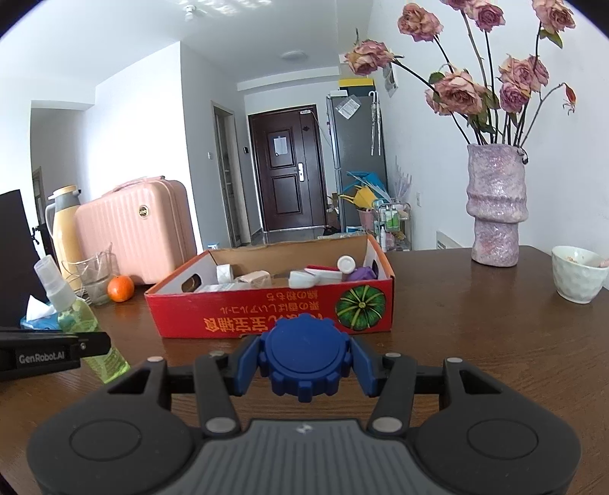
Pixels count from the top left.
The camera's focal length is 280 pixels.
the red cardboard box near column 266, row 312 observed depth	0.3m.
dist the round blue lid near column 304, row 361 to the red cardboard box near column 266, row 312	0.2m.
camera range to the surface at column 309, row 138	4.4m.
nearer item, the surface at column 367, row 360 vs the round blue lid near column 304, row 361	The surface at column 367, row 360.
estimated 3D distance, the surface at column 163, row 68 to the surface at column 367, row 360	3.5m.
distance from camera to the surface at column 239, row 134	4.0m.
farther-by the surface at column 262, row 113 vs the surface at column 214, row 132	1.1m.
the surface at column 239, row 134 to the surface at column 460, row 337 straight line	4.6m.
